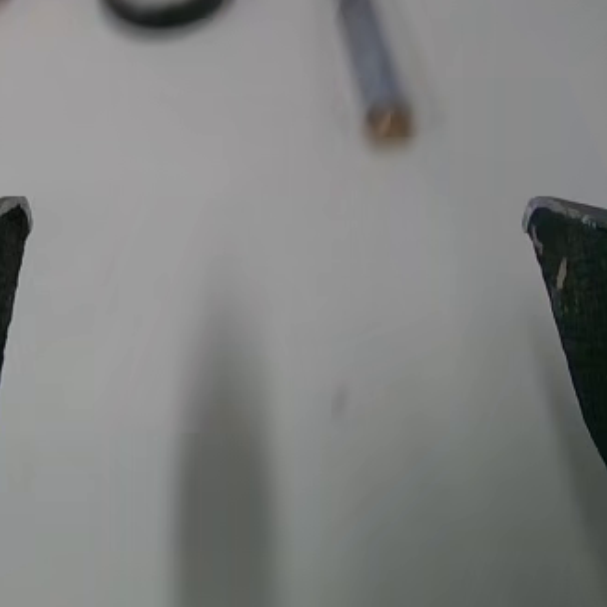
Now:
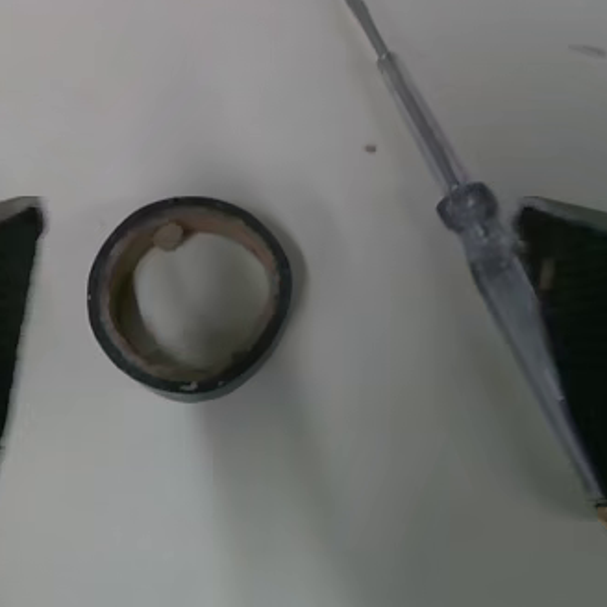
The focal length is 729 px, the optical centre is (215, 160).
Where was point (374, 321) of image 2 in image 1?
[268, 19]
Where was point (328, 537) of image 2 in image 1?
[195, 100]
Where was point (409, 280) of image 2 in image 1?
[298, 6]
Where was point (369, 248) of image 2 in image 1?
out of view
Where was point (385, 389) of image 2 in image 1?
[260, 48]
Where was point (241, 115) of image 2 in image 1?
out of view
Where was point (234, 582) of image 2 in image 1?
[128, 105]
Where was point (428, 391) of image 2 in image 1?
[286, 52]
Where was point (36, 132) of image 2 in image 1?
out of view
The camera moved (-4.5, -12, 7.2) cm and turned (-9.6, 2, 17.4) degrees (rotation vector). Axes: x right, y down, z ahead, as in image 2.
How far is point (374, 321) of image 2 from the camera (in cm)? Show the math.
Match in image 1: (268, 19)
Lens distortion: small
With the camera's turn undone = (268, 19) rotated by (9.6, -2, -17.4) degrees = (179, -117)
Disparity in y = -117 - 321 = -438 px
Pixels from centre = -117 - 160 = -277 px
Depth = (focal length * move down - pixels from centre * move ahead) / disparity = (729 * (-12) - (-277) * 7.2) / (-438) = (-8748 - (-1994.4)) / (-438) = -6753.6 / (-438) = 15.4 cm
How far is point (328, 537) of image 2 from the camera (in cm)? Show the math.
Match in image 1: (195, 100)
Lens distortion: small
With the camera's turn undone = (195, 100) rotated by (9.6, -2, -17.4) degrees = (133, -11)
Disparity in y = -11 - 537 = -548 px
Pixels from centre = -11 - 160 = -171 px
Depth = (focal length * move down - pixels from centre * move ahead) / disparity = (729 * (-12) - (-171) * 7.2) / (-548) = (-8748 - (-1231.2)) / (-548) = -7516.8 / (-548) = 13.7 cm
